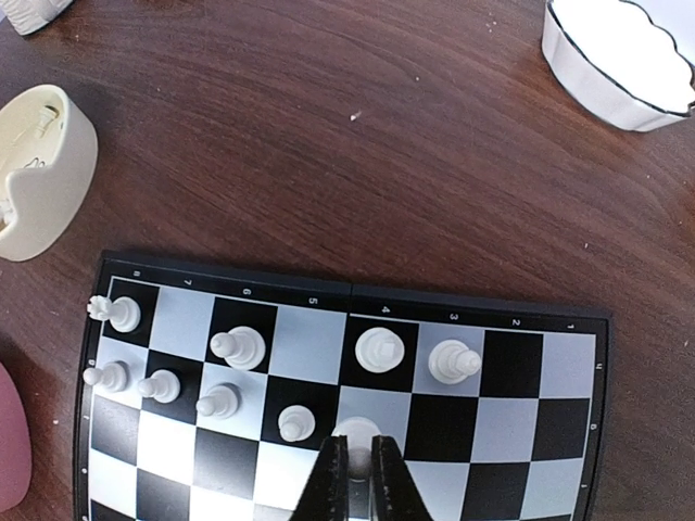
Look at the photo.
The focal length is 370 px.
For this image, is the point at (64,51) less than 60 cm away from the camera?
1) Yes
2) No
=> 1
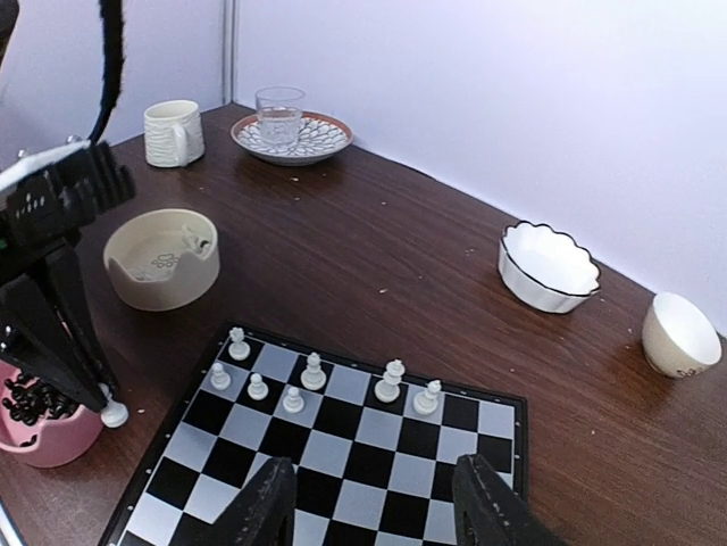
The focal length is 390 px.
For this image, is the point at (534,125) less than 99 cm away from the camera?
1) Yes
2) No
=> 1
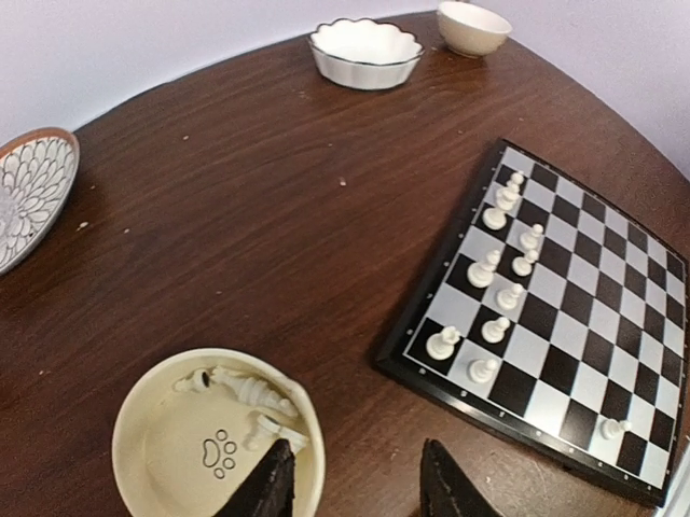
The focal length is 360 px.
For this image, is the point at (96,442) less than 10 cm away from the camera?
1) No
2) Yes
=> 1
